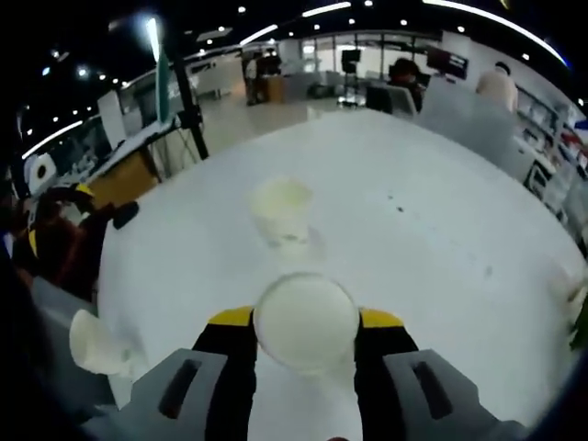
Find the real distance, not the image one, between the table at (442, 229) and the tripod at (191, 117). Roughly 764 millimetres.
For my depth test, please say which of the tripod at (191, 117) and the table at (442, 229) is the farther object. The tripod is more distant.
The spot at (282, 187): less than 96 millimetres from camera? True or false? false
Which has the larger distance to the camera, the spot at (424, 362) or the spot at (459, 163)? The more distant is the spot at (459, 163).
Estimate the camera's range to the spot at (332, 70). It's 4018 millimetres away.
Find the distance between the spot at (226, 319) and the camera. Looks like 89 millimetres.
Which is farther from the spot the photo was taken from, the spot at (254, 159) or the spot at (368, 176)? The spot at (254, 159), it's more distant.
